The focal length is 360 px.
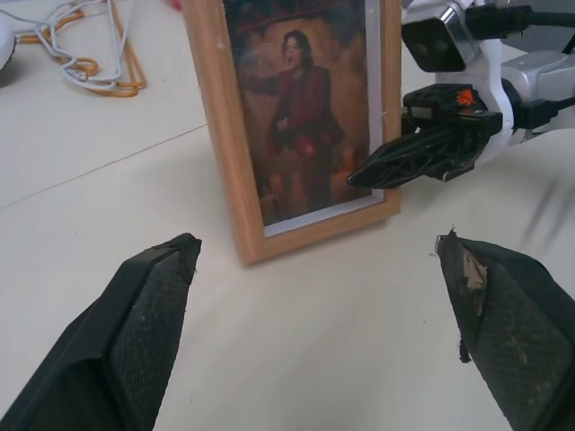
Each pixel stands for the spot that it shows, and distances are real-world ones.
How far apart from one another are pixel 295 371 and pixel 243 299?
49mm

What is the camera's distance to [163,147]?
0.931 ft

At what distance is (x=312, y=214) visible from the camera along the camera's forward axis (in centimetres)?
23.2

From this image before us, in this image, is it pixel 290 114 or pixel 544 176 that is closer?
pixel 290 114

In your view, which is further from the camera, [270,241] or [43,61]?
[43,61]

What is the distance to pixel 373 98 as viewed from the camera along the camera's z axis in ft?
0.696

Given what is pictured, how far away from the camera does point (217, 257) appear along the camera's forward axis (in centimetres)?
22.0

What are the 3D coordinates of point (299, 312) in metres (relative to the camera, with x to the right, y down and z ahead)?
(0.007, 0.055, 0.206)

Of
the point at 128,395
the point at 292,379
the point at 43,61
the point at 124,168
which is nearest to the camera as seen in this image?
the point at 128,395

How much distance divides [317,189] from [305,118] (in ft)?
0.152

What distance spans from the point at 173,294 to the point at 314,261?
6.08 inches

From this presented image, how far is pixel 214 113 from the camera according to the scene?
0.603 ft

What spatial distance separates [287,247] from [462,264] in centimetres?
14.5

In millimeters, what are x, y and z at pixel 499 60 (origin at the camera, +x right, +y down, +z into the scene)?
(127, -94, 209)

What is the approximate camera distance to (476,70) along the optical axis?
8.49 inches

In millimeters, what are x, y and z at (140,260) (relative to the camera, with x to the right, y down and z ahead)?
(-32, 10, 76)

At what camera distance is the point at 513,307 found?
0.068 metres

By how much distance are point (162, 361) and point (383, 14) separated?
0.653 ft

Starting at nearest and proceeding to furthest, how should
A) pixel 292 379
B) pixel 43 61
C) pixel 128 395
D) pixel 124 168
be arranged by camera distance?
pixel 128 395, pixel 292 379, pixel 124 168, pixel 43 61

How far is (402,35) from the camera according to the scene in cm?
22.4

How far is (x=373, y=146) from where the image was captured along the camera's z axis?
224 mm

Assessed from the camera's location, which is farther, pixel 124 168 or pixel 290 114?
pixel 124 168

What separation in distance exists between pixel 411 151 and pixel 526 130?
3.54 inches
